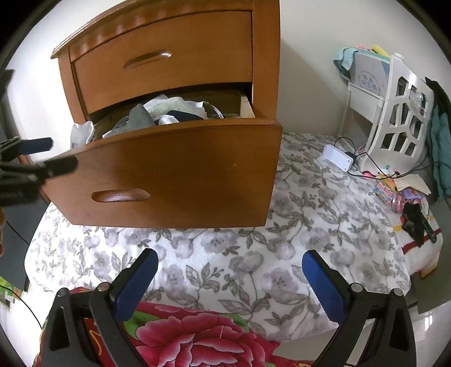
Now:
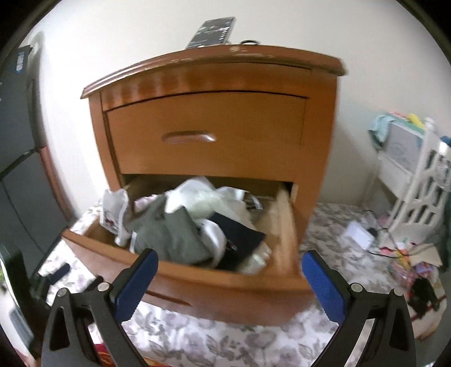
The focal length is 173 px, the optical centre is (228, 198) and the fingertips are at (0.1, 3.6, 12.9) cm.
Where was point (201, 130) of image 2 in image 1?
[158, 50]
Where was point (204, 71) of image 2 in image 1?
[157, 5]
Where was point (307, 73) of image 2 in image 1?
out of view
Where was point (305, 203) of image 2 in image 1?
[266, 105]
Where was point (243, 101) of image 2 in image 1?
[193, 21]
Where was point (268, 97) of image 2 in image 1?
[215, 14]
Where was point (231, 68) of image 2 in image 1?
out of view
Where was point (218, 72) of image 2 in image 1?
[169, 4]
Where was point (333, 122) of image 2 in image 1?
[281, 29]
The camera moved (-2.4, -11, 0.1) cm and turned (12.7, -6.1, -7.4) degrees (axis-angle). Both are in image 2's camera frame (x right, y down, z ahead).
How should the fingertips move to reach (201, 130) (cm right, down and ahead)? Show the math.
Match in image 1: (158, 50)
Lens distortion: too large to triangulate
Depth by eye ≈ 26.7 cm
Right of the camera ≈ -4.4 cm
Down from the camera ≈ -11.2 cm
From the fingertips = (right, down, depth) - fingertips = (-4.4, -11.2, 26.7) - (0.1, 3.6, 12.9) = (-4.5, -14.8, 13.8) cm
Between the fingers? no
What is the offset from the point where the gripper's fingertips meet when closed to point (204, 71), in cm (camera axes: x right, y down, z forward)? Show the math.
Match in image 1: (157, 5)
Lens distortion: too large to triangulate
Depth by eye ≈ 20.5 cm
Right of the camera ≈ -3.6 cm
Down from the camera ≈ -18.9 cm
From the fingertips = (right, down, depth) - fingertips = (-3.6, -18.9, 20.5) - (0.1, 3.6, 12.9) = (-3.7, -22.5, 7.6) cm
Between the fingers? no
